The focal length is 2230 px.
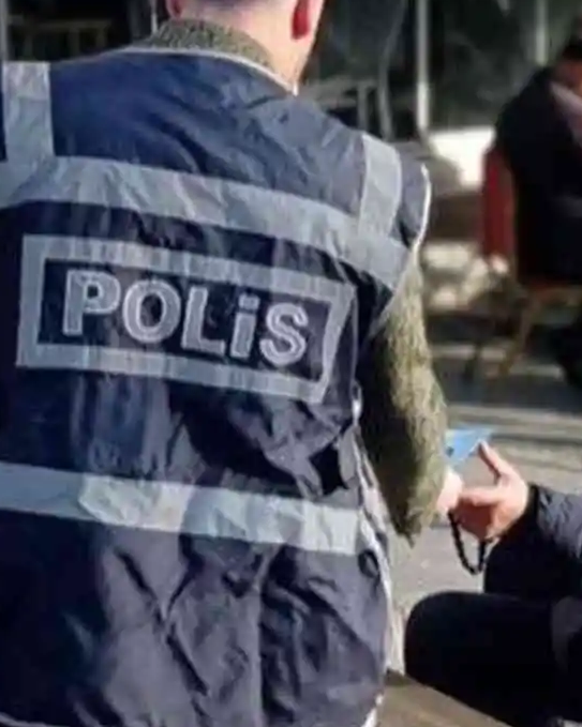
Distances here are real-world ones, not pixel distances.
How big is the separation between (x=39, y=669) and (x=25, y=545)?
14 cm

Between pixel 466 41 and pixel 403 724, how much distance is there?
648 cm

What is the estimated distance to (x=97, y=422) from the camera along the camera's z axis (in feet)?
7.98

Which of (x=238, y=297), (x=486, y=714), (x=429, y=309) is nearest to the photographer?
(x=238, y=297)

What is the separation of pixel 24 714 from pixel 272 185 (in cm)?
64

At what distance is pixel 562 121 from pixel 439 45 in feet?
7.46

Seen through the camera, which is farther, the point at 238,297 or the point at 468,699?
the point at 468,699

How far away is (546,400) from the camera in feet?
25.7

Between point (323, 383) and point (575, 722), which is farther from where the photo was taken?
point (575, 722)

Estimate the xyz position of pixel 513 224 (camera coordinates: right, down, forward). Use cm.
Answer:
(78, -49, 781)

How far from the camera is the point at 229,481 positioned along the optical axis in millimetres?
2471

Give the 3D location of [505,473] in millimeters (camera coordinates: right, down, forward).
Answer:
(321, 165, 3330)

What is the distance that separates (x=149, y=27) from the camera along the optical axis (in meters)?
8.81

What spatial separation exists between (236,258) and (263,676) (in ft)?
1.54

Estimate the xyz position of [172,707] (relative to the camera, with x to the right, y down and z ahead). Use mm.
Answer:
(-129, 376, 2463)

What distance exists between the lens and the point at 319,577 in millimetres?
2517

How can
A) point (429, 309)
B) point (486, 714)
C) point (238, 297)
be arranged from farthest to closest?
point (429, 309) > point (486, 714) > point (238, 297)

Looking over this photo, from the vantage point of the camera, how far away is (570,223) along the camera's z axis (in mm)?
7563

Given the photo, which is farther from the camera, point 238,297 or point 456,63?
point 456,63

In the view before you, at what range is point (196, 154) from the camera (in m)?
2.43

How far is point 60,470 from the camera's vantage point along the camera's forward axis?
244cm

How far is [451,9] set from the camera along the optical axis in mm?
9712

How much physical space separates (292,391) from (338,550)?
0.20 metres
